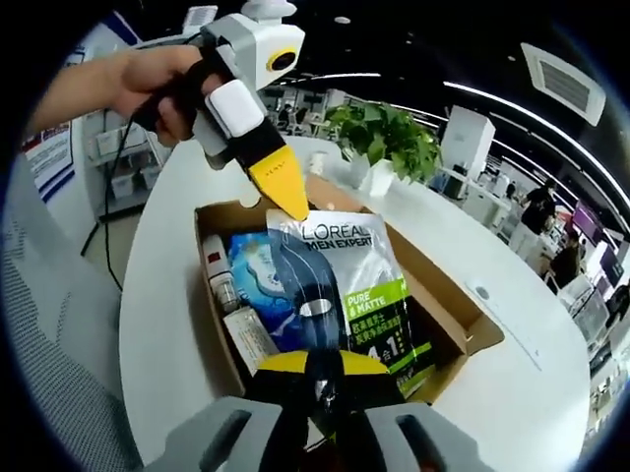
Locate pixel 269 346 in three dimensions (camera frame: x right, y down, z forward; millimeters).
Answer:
(-39, 68, 136)

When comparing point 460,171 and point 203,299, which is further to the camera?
point 460,171

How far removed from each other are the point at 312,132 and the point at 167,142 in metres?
6.100

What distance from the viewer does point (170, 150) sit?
77.6 cm

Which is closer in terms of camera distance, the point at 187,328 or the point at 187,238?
the point at 187,328

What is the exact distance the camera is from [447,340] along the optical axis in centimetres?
14.3

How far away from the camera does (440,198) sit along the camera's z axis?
89.9cm

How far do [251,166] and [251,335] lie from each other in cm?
11.6

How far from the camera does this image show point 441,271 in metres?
0.282

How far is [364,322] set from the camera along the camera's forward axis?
0.135 m

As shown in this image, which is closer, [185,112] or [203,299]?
[185,112]

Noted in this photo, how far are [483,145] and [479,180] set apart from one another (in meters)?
1.078

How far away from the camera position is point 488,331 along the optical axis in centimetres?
15.3

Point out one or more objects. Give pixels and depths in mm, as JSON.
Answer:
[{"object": "open cardboard shoe box", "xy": [210, 213], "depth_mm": 234}, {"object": "potted plant", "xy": [389, 137], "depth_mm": 485}, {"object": "blue EDI wet-wipe pack", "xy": [250, 270], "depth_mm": 240}]

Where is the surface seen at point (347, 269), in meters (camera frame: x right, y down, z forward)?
(0.017, 0.012, 0.142)

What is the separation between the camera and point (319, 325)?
0.119m

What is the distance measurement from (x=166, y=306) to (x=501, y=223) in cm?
339.3

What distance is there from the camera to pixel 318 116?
16.797 feet
